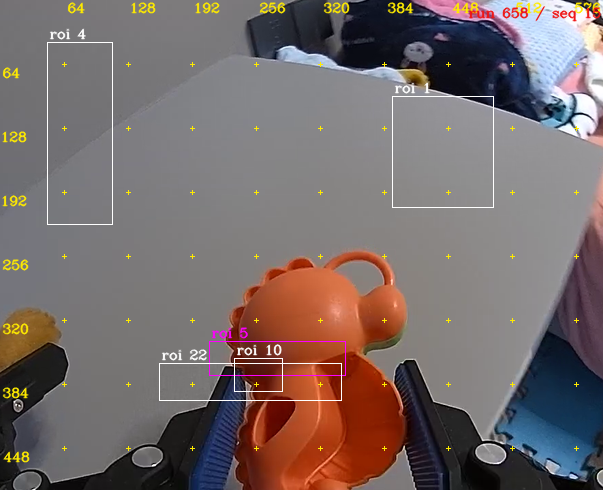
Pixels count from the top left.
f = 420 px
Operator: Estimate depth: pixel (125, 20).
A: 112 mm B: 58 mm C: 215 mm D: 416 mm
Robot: D: 416 mm
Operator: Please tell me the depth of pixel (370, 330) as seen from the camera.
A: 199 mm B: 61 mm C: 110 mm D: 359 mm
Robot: C: 110 mm
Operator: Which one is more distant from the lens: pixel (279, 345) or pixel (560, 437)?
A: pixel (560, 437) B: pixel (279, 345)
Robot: A: pixel (560, 437)
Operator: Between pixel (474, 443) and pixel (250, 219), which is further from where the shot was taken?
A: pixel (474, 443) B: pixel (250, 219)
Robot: B: pixel (250, 219)
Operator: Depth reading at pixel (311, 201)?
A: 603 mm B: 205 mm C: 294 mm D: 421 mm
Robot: C: 294 mm
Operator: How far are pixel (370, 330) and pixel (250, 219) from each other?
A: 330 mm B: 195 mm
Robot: B: 195 mm
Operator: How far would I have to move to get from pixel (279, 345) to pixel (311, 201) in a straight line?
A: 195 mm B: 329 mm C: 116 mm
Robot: A: 195 mm
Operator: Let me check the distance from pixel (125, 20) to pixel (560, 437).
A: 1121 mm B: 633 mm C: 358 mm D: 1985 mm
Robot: A: 1121 mm
